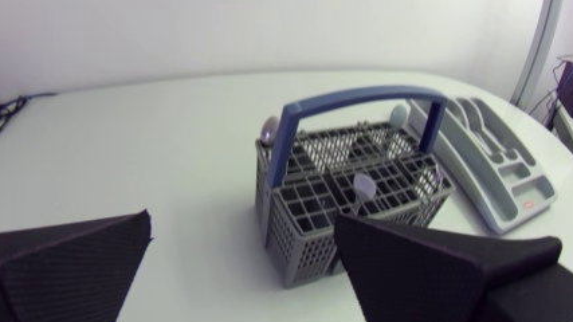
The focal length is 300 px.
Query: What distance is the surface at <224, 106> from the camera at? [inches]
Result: 24.7 inches
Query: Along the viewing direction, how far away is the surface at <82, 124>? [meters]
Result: 0.531 meters
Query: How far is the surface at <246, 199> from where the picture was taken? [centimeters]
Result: 44.8 centimeters
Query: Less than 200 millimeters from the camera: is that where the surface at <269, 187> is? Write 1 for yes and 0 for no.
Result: 0
